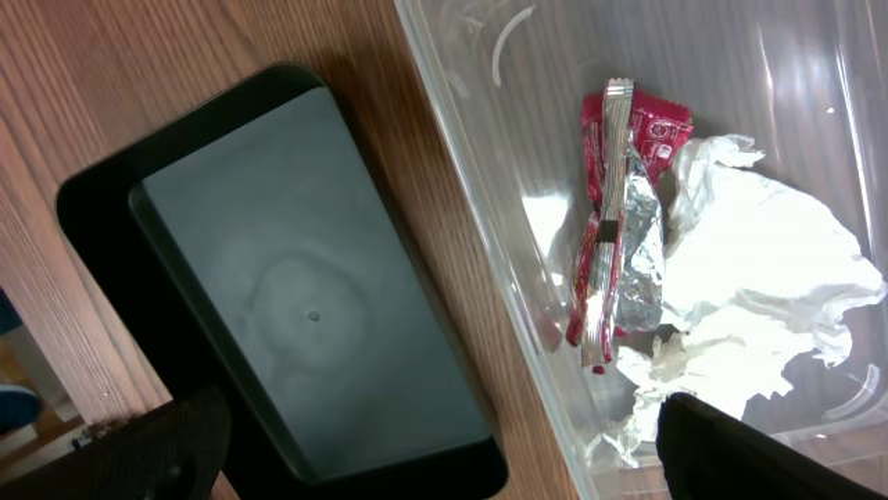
**Looking at the picture, would you say the black tray @ x=307, y=306 is left or right of the red wrapper @ x=609, y=209?
A. right
B. left**
B. left

**Toward the red wrapper @ x=609, y=209, does the black tray @ x=307, y=306 need to move up or down in the image?
A. up
B. down**
A. up

**Tell me: is the red wrapper @ x=609, y=209 closer to or farther from the camera than the black tray @ x=307, y=306?
A. closer
B. farther**
A. closer

